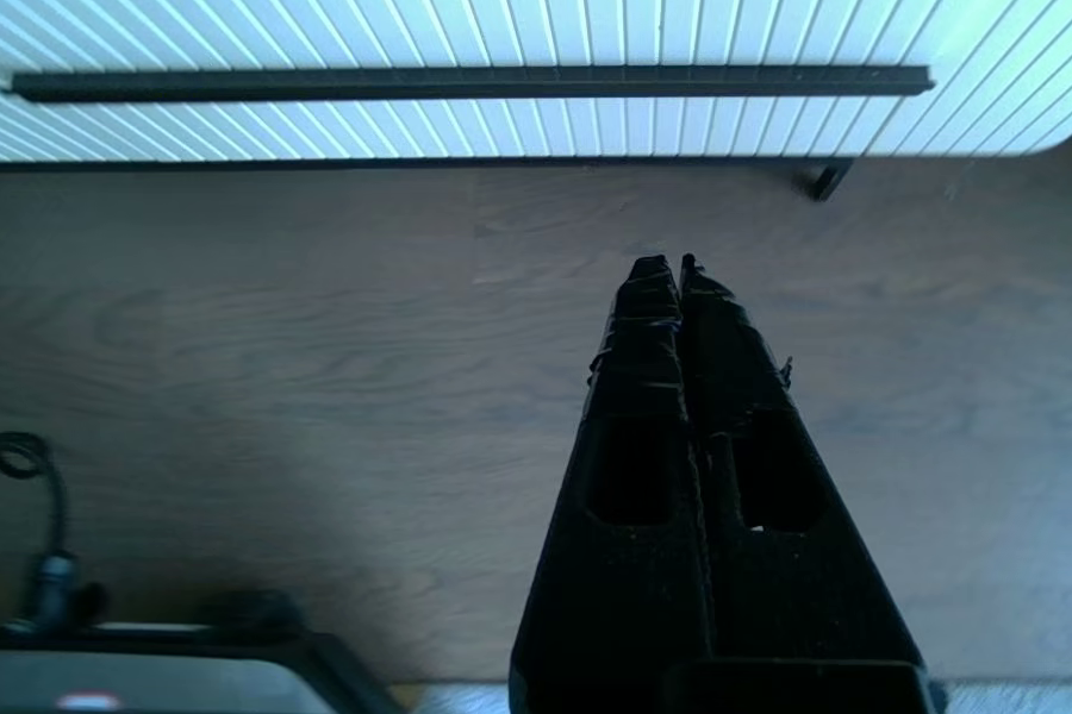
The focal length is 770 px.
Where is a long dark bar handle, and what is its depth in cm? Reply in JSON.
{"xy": [471, 85], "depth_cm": 48.9}
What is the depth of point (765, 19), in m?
0.431
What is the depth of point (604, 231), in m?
0.746
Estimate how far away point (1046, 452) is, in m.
0.685
